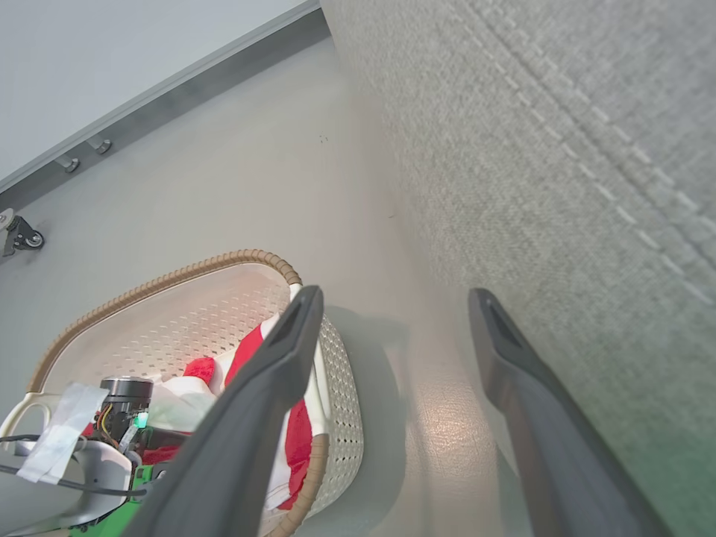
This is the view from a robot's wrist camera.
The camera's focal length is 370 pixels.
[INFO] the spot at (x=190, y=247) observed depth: 599 millimeters
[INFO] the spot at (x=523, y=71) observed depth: 89 millimeters
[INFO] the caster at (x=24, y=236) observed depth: 721 millimeters
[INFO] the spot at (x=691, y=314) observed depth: 62 millimeters
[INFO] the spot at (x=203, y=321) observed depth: 415 millimeters
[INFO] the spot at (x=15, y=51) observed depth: 593 millimeters
